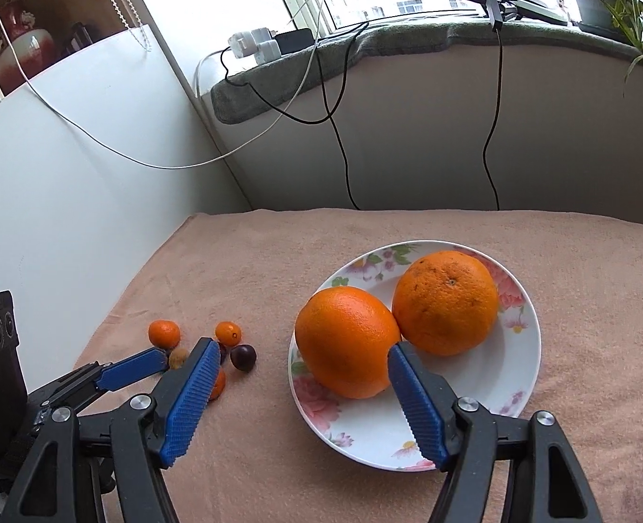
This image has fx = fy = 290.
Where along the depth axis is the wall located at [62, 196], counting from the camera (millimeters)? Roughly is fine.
286
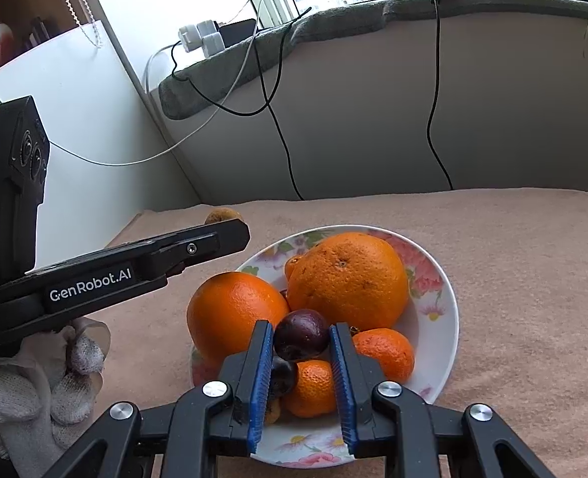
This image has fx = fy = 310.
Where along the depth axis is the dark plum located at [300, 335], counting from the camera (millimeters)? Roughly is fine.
114
